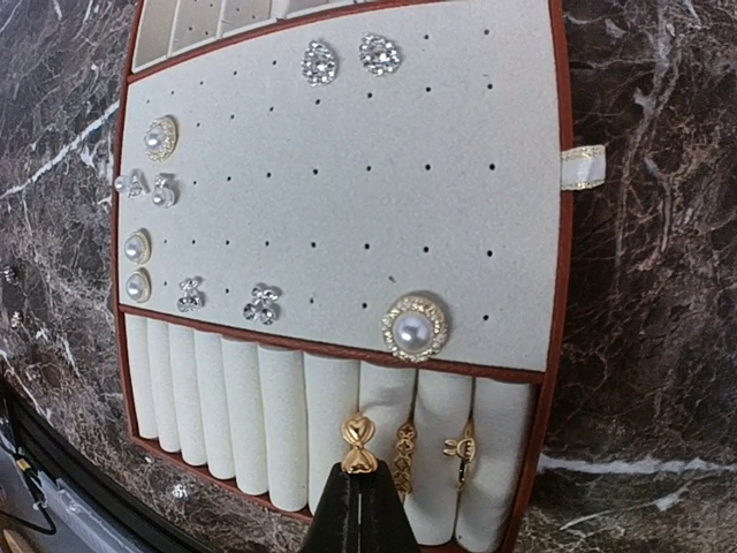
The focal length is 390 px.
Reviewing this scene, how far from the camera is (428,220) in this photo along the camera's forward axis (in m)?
0.086

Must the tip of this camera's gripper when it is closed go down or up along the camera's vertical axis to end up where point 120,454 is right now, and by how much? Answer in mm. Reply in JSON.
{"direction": "down", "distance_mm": 54}

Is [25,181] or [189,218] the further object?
[25,181]

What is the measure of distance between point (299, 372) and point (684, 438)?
0.119 m

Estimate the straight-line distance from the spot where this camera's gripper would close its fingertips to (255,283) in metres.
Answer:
0.059

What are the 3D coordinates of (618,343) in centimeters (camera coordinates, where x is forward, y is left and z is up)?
(9.2, -7.2, -1.8)

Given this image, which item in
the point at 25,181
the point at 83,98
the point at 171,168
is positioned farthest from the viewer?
the point at 25,181

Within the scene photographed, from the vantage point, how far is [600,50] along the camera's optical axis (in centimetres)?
8.4

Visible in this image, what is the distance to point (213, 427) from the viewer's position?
0.121 meters

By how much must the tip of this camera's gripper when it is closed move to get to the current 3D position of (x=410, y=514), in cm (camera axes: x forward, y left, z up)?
(0.1, -1.4, -1.3)

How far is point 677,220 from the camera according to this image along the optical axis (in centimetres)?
8.2

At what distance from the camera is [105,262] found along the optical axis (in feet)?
0.571

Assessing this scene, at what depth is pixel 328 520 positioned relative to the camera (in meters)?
0.066

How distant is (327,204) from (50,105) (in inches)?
9.79

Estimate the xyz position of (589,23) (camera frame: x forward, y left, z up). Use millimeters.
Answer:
(84, -67, 73)

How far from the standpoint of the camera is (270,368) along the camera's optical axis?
0.349 feet

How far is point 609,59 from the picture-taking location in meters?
0.084

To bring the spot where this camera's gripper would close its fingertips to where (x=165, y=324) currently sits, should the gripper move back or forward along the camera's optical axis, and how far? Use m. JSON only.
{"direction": "forward", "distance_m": 0.031}

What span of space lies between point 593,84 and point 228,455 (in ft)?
0.528

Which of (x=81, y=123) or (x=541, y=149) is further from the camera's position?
(x=81, y=123)

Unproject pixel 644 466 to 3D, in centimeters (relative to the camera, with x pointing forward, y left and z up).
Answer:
(8.9, -8.8, -5.8)

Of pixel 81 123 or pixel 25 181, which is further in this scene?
pixel 25 181

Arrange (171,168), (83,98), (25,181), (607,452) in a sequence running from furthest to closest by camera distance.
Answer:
(25,181), (83,98), (171,168), (607,452)

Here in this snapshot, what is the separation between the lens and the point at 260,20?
99 millimetres

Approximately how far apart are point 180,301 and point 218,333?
0.019 meters

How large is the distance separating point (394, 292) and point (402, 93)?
0.153 ft

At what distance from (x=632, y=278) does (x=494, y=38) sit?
0.233 ft
